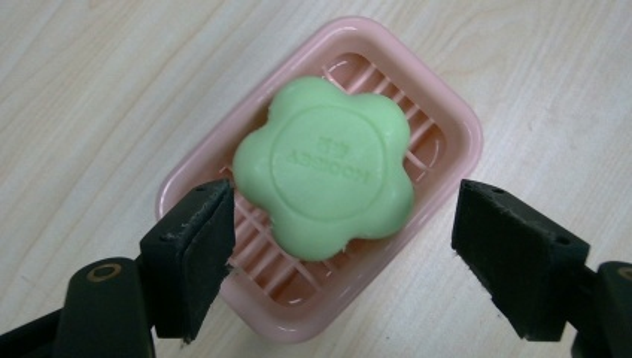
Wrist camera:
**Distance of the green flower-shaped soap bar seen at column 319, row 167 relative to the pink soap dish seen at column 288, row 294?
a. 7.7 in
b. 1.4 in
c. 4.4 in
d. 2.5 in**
d.

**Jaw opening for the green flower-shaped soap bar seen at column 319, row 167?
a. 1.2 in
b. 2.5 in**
b.

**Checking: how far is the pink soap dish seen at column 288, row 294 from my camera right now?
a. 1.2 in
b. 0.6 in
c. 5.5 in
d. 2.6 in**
c.

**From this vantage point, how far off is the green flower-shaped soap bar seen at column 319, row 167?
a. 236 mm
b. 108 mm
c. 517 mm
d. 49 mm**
b.

